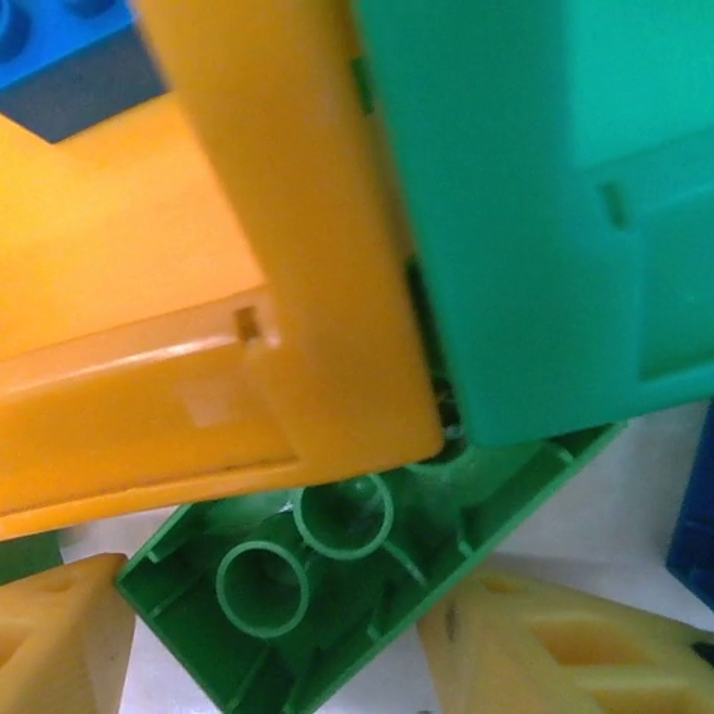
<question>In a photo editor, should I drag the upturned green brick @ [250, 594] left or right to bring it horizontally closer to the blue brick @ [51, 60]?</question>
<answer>left</answer>
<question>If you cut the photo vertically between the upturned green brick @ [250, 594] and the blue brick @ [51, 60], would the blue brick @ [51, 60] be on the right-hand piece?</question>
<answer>no</answer>
